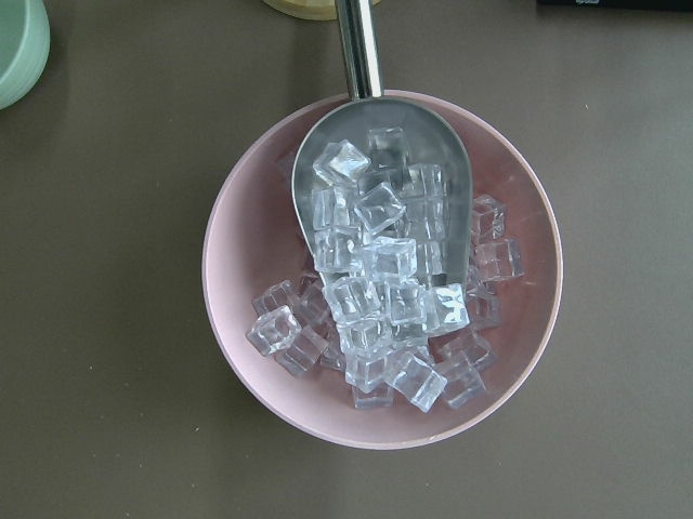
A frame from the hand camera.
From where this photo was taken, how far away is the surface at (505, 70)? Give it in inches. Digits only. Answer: 14.4
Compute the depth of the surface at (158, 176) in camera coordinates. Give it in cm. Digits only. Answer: 39.0
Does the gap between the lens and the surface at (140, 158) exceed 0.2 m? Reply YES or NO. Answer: YES
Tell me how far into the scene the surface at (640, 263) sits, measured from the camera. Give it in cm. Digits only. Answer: 35.6
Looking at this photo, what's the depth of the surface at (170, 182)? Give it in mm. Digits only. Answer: 389
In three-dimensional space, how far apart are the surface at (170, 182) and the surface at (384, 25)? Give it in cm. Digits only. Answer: 20.2
